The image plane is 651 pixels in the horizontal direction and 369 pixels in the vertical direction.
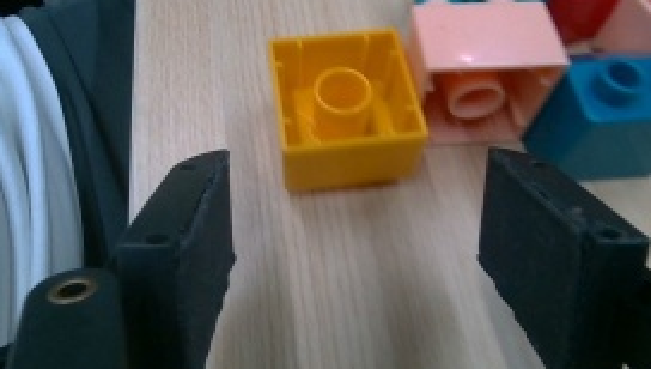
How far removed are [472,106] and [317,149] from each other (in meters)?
0.042

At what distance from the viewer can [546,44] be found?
0.113 metres

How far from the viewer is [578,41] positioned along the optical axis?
0.494 feet

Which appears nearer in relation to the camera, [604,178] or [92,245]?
[604,178]

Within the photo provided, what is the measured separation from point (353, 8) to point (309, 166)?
2.64 inches

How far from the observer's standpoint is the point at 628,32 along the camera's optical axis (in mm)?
138

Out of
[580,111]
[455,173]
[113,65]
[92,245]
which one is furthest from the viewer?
[113,65]

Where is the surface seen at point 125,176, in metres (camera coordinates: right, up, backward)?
(-0.079, 0.003, -0.205)

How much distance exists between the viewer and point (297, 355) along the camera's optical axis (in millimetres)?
112

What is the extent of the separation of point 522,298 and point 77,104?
0.191m

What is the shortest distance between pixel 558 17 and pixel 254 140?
8.9 cm

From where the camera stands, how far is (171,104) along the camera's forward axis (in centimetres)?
14.0

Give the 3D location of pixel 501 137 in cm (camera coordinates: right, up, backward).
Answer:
(4.6, 1.2, -13.7)

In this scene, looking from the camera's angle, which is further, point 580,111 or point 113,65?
point 113,65

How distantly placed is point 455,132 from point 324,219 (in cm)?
4.2

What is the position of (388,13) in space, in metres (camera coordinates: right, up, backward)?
(0.020, 0.053, -0.159)

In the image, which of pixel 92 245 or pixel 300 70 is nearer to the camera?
pixel 300 70

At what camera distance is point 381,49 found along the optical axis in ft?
0.408

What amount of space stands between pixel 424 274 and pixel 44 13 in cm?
22.8

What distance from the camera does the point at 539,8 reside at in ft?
0.388

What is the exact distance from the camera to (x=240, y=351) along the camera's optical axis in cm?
11.2

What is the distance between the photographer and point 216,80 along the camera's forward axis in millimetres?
144

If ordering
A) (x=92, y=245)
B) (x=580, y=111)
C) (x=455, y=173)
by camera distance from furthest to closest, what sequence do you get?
(x=92, y=245), (x=455, y=173), (x=580, y=111)
